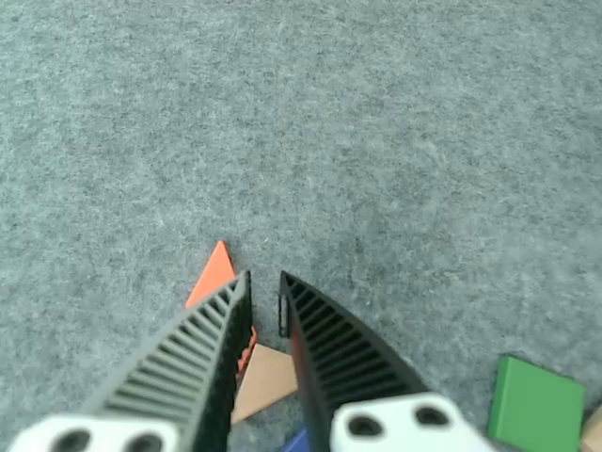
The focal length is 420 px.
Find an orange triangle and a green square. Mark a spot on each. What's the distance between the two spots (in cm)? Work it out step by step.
Orange triangle: pixel (216, 272), depth: about 19.0 cm
Green square: pixel (535, 409), depth: about 18.4 cm
Offset across the image: about 15.1 cm
Depth offset = 19.0 - 18.4 = 0.6 cm
Distance = sqrt(offset across the image^2 + depth offset^2) = sqrt(15.1^2 + 0.6^2) = 15.1 cm
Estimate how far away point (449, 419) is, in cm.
7.4
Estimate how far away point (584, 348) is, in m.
0.203
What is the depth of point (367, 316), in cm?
19.9
